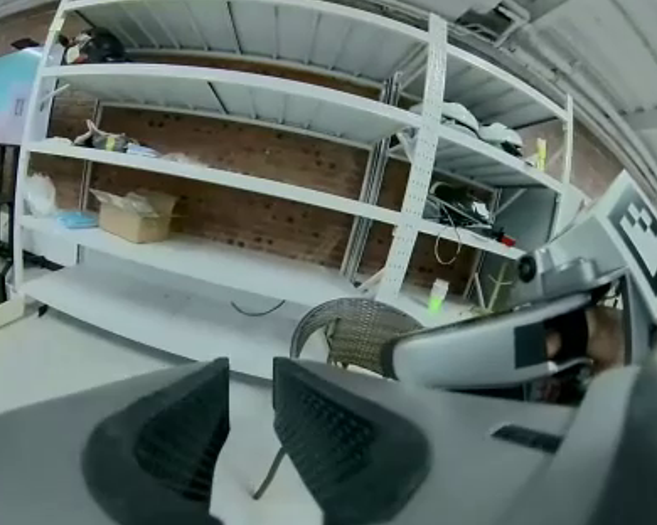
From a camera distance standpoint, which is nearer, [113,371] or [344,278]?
[113,371]

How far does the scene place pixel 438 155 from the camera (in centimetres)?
143.4

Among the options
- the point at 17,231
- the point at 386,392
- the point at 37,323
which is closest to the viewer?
the point at 386,392

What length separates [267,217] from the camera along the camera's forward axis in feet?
5.301

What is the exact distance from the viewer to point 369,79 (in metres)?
1.463

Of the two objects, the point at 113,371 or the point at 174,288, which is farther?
the point at 174,288

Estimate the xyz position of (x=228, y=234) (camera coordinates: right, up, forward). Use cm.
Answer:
(-65.8, 18.2, 158.8)

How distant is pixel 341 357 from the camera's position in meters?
1.006

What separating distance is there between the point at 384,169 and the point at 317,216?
0.535m

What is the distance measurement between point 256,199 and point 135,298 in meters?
1.014

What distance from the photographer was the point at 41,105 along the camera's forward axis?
0.645m

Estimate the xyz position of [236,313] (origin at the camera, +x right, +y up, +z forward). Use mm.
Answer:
(-578, -346, 1564)

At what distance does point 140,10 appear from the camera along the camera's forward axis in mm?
694

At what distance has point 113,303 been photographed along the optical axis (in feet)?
3.599

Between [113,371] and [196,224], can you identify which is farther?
[196,224]

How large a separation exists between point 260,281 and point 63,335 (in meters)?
1.162

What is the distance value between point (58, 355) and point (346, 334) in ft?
4.508

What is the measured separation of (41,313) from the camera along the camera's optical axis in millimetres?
881

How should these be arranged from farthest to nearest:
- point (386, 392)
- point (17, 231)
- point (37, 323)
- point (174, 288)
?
point (174, 288), point (37, 323), point (17, 231), point (386, 392)

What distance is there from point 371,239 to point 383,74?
1.065 meters

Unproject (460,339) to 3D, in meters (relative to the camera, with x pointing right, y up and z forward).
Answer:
(0.065, -0.037, 0.124)

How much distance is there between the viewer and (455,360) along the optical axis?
125 millimetres

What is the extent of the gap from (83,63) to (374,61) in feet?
5.169
